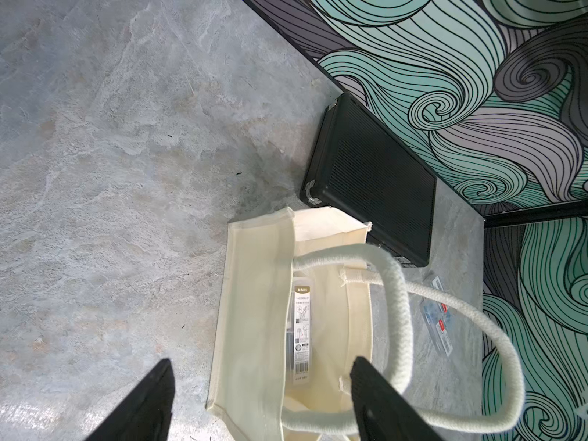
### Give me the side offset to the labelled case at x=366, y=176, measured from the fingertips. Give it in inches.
right by 7.5 inches

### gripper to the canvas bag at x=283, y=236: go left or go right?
right

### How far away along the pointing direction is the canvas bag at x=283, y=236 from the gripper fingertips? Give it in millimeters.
159 millimeters

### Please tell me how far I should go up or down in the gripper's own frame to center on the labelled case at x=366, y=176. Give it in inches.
down by 1.7 inches

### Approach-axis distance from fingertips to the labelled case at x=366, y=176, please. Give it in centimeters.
38.1 centimeters

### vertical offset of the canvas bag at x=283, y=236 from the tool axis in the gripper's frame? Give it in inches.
down by 1.4 inches

